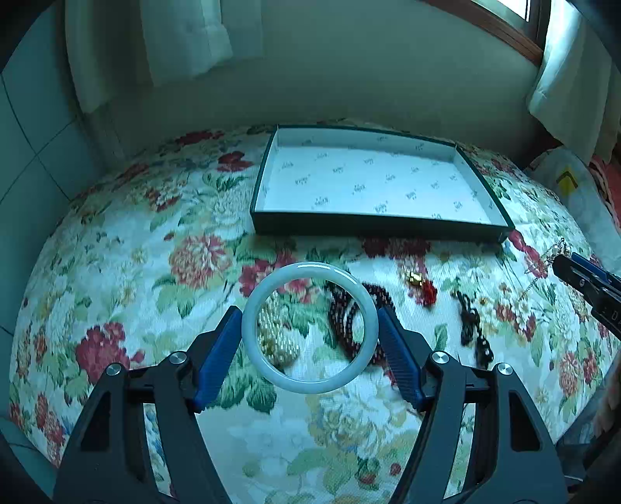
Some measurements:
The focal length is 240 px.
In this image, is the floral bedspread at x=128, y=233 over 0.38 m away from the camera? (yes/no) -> no
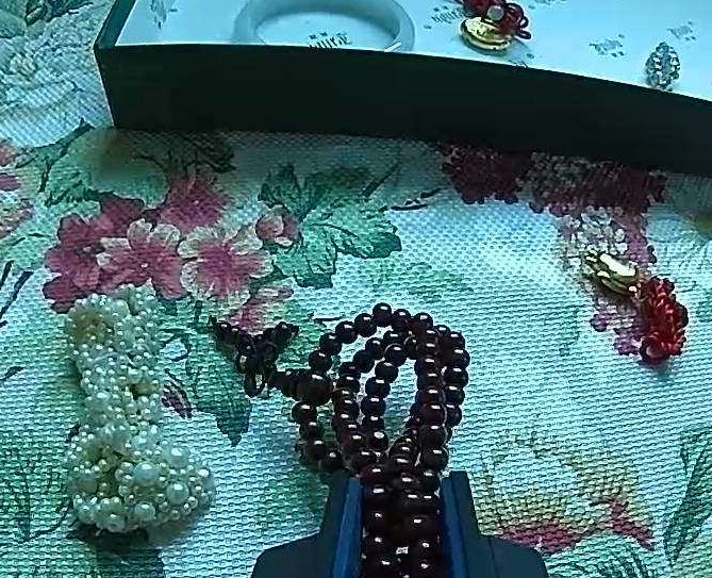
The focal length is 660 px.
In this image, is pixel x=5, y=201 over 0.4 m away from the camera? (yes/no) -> no
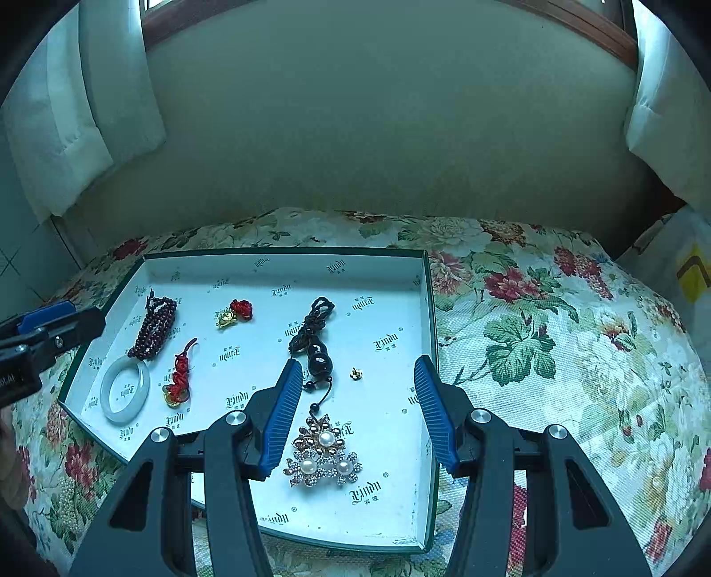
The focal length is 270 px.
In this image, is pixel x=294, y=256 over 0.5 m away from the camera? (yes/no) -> no
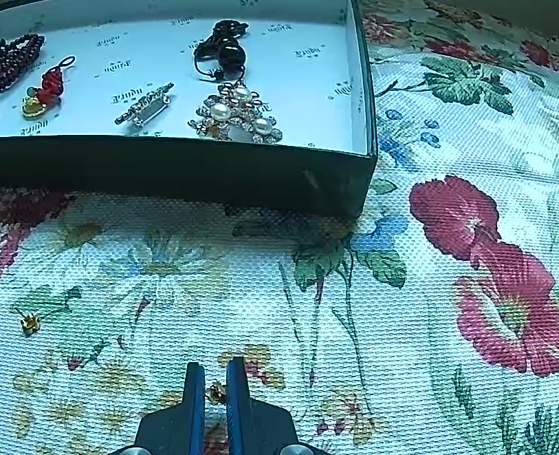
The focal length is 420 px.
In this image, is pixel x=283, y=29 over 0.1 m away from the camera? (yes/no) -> yes
